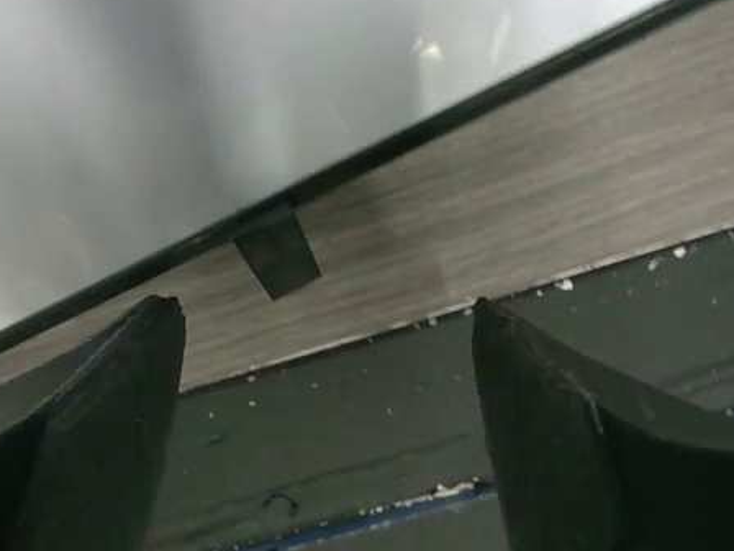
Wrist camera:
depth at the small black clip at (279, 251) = 138 mm.
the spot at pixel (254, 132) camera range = 115 mm.
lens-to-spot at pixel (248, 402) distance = 182 mm.
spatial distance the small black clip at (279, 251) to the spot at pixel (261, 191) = 17 mm.
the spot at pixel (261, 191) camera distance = 126 mm.
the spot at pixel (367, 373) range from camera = 181 mm.
